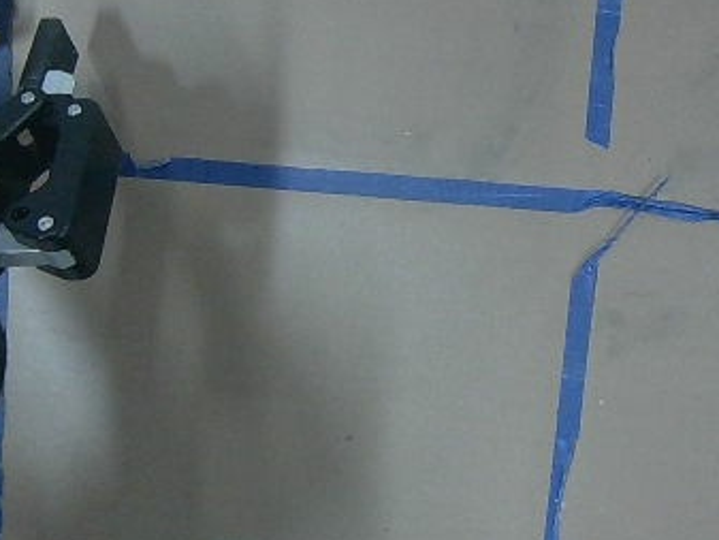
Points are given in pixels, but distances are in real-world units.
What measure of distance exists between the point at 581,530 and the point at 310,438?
122 mm

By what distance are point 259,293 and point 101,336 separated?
70 millimetres

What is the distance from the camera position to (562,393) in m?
0.41

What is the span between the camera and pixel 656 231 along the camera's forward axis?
1.294 ft

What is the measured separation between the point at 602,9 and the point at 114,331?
0.792 feet

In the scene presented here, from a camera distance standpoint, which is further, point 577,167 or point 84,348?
point 84,348

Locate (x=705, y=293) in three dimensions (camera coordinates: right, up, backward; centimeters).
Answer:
(14.2, -1.0, -39.7)

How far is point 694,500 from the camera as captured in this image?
16.29 inches

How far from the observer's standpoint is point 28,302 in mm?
433

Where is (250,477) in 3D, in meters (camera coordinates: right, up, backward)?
(-0.046, -0.088, -0.436)

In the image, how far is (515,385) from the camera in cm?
41.4

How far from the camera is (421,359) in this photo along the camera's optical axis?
417mm

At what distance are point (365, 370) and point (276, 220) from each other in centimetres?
7.3

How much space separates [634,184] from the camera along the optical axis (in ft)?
1.29

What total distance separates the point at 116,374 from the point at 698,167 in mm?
257

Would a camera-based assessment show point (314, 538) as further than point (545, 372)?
Yes

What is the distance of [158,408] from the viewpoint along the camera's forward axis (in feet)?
1.43

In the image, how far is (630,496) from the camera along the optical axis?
1.368 feet

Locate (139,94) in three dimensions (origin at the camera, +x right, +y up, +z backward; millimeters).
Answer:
(-89, 71, -411)

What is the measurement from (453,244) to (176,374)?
0.426 feet

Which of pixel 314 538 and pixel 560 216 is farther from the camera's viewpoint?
pixel 314 538
